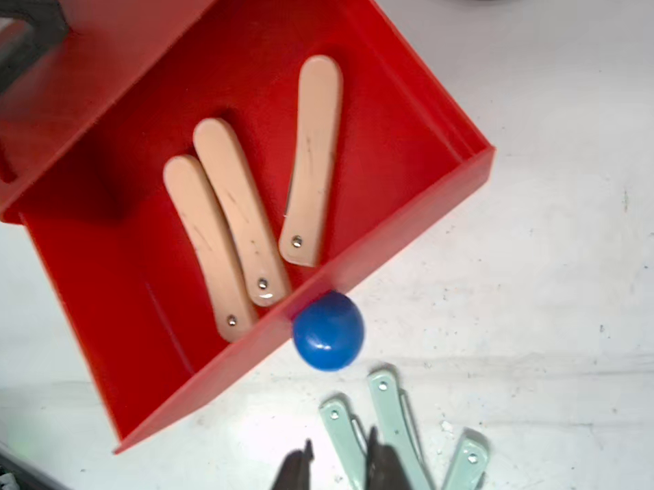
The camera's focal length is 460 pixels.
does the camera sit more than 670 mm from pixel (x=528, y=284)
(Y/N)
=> N.
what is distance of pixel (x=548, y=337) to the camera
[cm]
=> 33.3 cm.
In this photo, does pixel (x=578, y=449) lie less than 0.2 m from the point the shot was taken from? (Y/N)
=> N.
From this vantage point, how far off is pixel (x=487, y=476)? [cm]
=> 34.1 cm.
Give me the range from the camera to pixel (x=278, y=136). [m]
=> 0.242 m.
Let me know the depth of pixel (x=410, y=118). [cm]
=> 21.9 cm.
